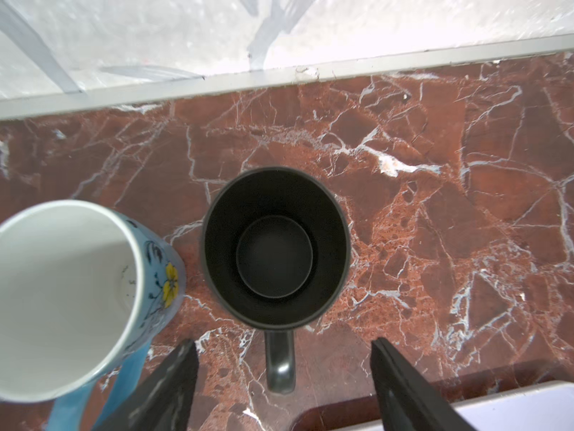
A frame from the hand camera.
Input: Tell me whether the jaws would still fall short of the black mug once pushed 0.08 m along their axis. Write 1 for yes and 0 for no.
Output: 1
Input: For this frame, decide whether the end effector is aligned with the black mug to within 0.017 m. Write 1 for yes and 0 for no.
Output: 0
